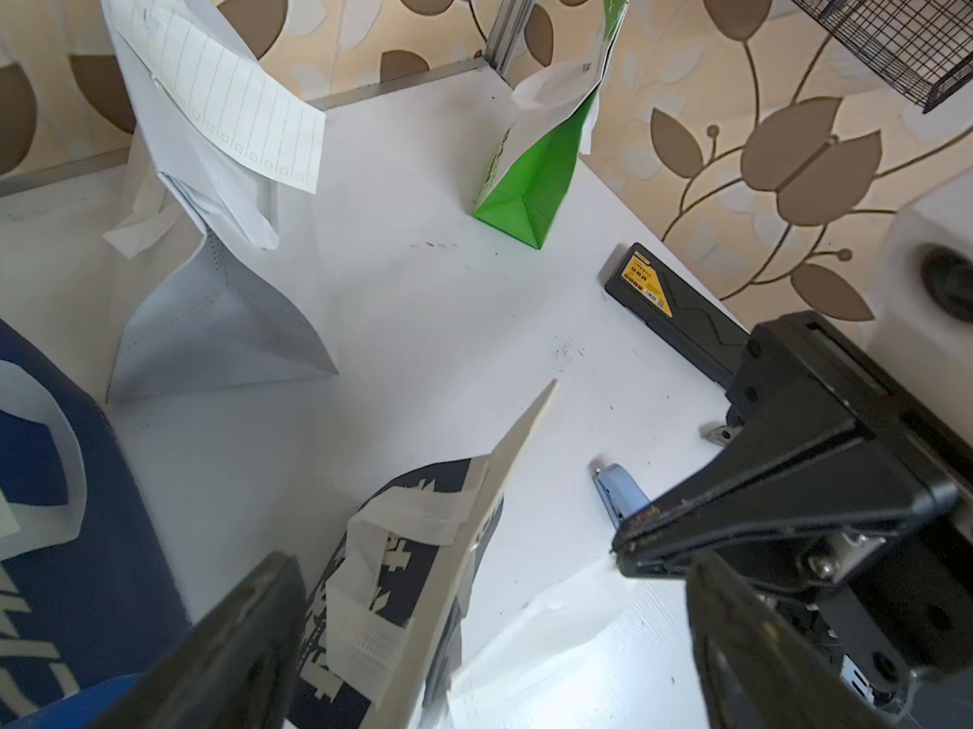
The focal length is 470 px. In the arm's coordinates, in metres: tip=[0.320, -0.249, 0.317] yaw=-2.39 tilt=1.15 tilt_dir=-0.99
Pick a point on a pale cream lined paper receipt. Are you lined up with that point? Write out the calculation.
Pale cream lined paper receipt: pixel (237, 104)
Going straight down, the gripper lands at: (336, 656)
Error right in the image: about -0.133 m
Error up in the image: about 0.264 m
Image right, in the arm's axes = (cos(yaw), sin(yaw)) = (cos(-2.39), sin(-2.39)) = (-0.731, -0.683)
Image up, in the arm's axes = (-sin(yaw), cos(yaw)) = (0.683, -0.731)
Move = error right * image right + error up * image up = -0.133 * (-0.731, -0.683) + 0.264 * (0.683, -0.731) = (0.278, -0.102) m
Goal = tip + move = (0.320, -0.249) + (0.278, -0.102) = (0.598, -0.351) m
Distance to move = sqrt(0.278^2 + (-0.102)^2) = 0.296 m
Lined up (within 0.02 m)? 0.296 >= 0.02, so no
